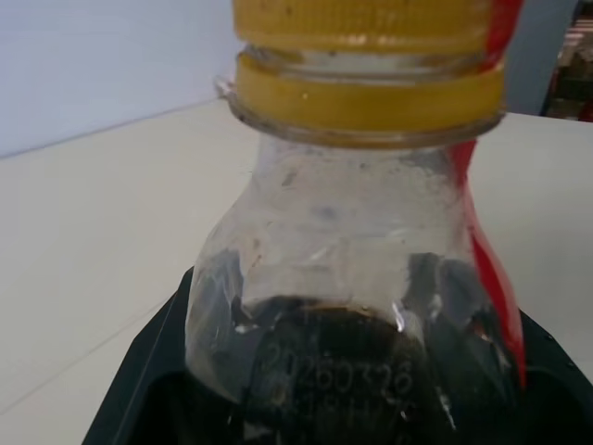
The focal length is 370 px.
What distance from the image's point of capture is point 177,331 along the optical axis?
68 millimetres

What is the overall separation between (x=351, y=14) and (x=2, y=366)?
0.255 m

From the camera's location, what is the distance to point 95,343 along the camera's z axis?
220 mm

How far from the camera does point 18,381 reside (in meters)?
0.198

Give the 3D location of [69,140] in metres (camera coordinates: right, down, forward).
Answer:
(-0.336, -0.125, 0.534)

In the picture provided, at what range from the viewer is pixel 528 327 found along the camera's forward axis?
7.6 centimetres

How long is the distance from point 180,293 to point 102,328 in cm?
19.0

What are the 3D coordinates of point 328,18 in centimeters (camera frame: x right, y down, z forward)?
(1.1, -6.8, 11.9)

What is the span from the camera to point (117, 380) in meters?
0.062

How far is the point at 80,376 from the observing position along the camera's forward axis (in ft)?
0.658

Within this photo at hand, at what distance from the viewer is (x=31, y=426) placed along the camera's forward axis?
0.177 metres

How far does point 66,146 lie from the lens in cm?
51.6

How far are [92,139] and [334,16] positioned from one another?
53.0 centimetres

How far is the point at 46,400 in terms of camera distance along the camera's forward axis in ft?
0.621

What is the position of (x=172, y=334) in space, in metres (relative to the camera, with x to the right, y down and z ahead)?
(-0.023, 0.020, 0.067)
